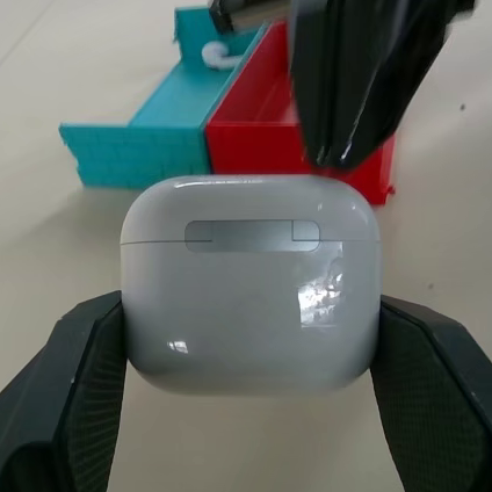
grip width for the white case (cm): 5.1
